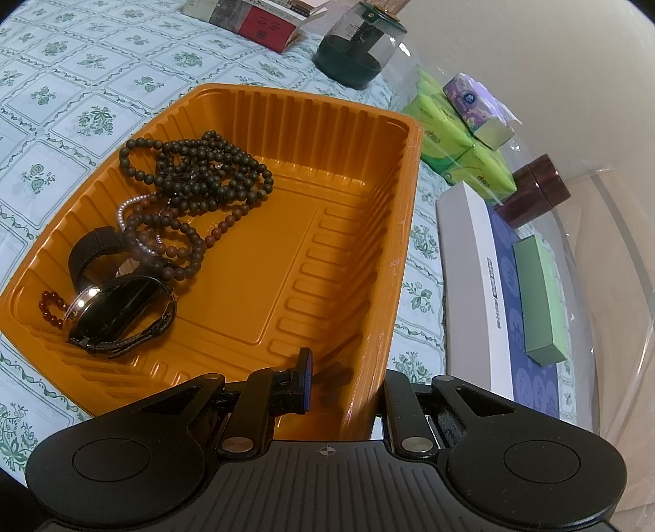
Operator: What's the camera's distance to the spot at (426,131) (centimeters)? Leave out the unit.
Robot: 43.6
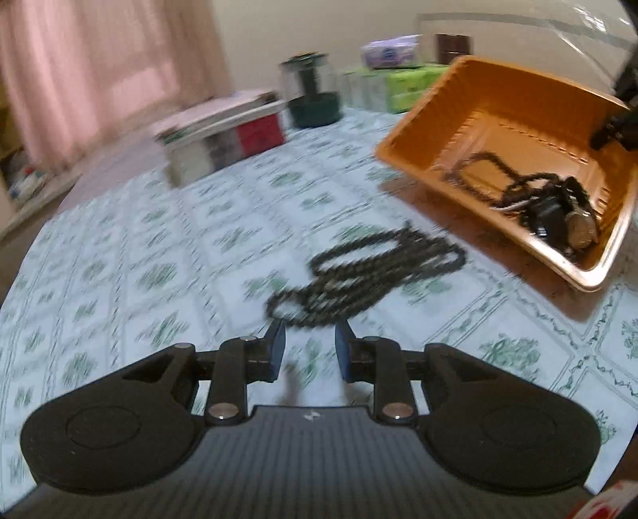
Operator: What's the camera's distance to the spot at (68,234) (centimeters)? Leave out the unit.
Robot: 43.6
